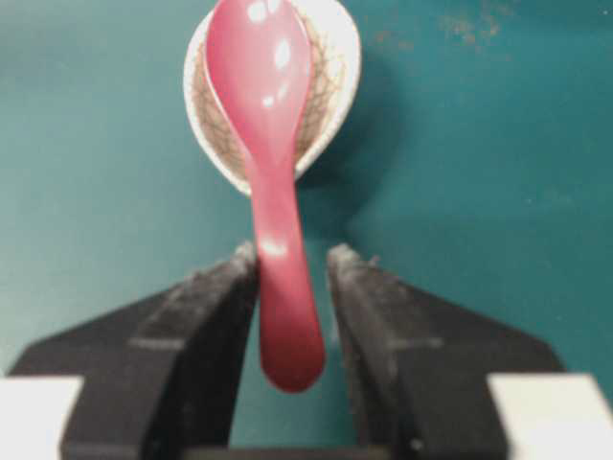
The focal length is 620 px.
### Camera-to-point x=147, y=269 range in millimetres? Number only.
221

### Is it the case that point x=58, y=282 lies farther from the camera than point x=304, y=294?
yes

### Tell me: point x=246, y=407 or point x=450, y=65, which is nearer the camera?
point x=246, y=407

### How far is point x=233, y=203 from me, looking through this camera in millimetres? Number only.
230

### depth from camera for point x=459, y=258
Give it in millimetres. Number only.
208

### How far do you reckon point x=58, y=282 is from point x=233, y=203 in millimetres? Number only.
68

